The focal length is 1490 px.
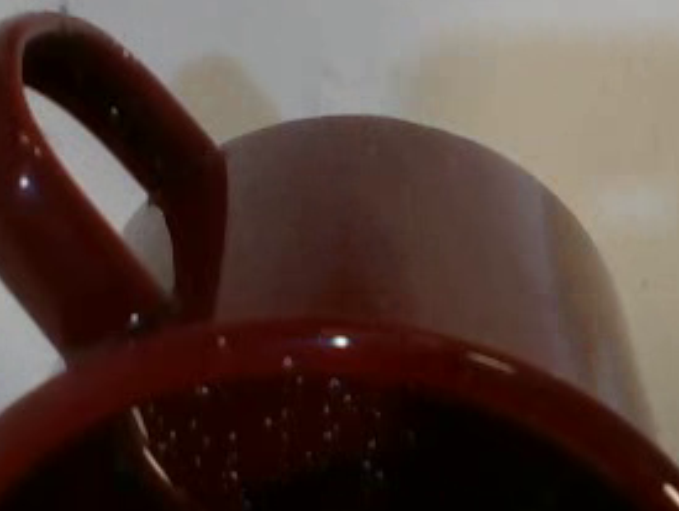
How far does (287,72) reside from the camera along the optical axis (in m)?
0.339

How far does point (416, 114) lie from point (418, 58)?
0.013 metres

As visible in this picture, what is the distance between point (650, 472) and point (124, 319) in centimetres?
5.1

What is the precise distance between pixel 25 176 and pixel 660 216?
0.671 ft

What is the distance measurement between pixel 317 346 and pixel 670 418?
21.8 centimetres

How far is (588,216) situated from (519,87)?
32 mm

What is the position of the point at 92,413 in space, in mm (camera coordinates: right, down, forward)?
(-22, 14, 131)

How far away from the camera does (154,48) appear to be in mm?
347

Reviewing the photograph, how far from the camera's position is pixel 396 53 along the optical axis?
331 mm

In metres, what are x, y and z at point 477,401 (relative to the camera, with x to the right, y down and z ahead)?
(0.012, 0.013, 0.129)

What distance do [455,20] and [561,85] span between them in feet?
0.089

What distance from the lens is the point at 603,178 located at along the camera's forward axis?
1.061 ft

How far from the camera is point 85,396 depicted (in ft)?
0.429

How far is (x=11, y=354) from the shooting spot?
373 millimetres

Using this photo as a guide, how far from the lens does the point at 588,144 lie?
323mm

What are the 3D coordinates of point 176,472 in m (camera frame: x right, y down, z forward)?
(-0.022, 0.030, 0.206)

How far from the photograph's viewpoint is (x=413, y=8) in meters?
0.328

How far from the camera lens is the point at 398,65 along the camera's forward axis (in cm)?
33.1
